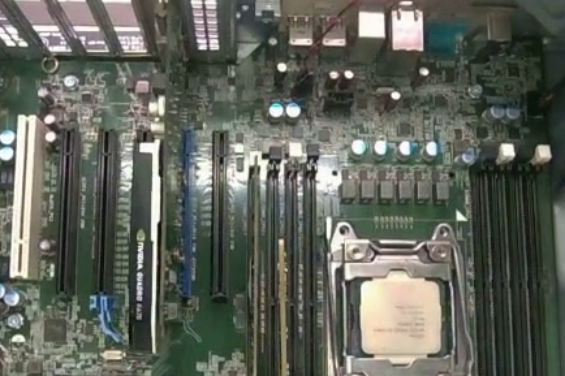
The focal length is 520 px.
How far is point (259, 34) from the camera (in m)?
0.286
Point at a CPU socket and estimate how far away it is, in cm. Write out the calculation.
Position in the image: (396, 325)
Opposite edges: (325, 318), (463, 315)
Size in the image = √((463 − 325)² + (318 − 315)²) = 138 px
Physical size ≈ 7.5 cm
Distance = focal length × physical size / size in the image = 520 × 7.5 / 138 = 28.3 cm
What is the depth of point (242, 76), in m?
0.290
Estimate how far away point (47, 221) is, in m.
0.276
